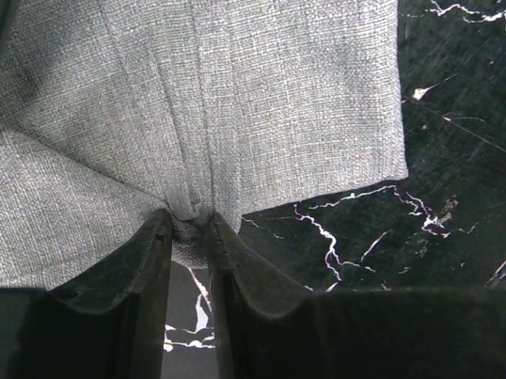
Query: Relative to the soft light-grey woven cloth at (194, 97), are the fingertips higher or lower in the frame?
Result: lower
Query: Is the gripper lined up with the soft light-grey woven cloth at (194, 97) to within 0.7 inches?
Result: no
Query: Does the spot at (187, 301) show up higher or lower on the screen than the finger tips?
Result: lower
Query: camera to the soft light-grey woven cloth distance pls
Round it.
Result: approximately 5 inches
